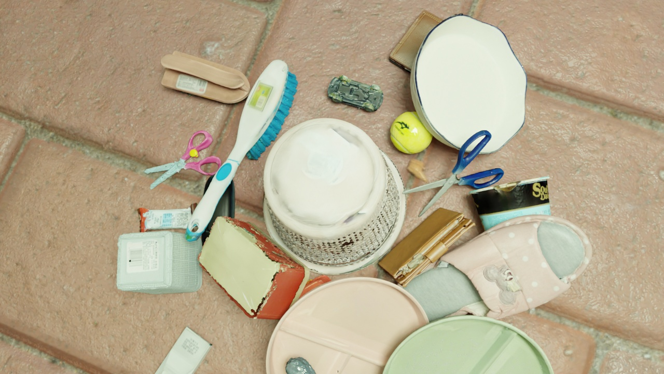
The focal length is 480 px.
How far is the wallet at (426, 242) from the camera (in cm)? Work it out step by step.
Edge pixels: (391, 276), (462, 213)
Physical span ≈ 13.5 cm
Span in the image = √((462 − 391)² + (276 − 213)²) = 95 px
Distance from the camera = focal length × physical span / span in the image = 480 × 13.5 / 95 = 68.2 cm
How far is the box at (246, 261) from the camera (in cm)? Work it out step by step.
Edge pixels: (211, 228), (297, 299)
Physical span ≈ 15.5 cm
Span in the image = √((297 − 211)² + (299 − 228)²) = 112 px
Distance from the camera = focal length × physical span / span in the image = 480 × 15.5 / 112 = 66.4 cm
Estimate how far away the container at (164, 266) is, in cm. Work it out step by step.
Edge pixels: (117, 270), (202, 270)
Physical span ≈ 12.5 cm
Span in the image = 202 − 117 = 85 px
Distance from the camera = focal length × physical span / span in the image = 480 × 12.5 / 85 = 70.6 cm
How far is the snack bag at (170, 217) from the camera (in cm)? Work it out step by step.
Edge pixels: (137, 211), (196, 206)
Physical span ≈ 9.4 cm
Span in the image = √((196 − 137)² + (211 − 206)²) = 59 px
Distance from the camera = focal length × physical span / span in the image = 480 × 9.4 / 59 = 76.5 cm
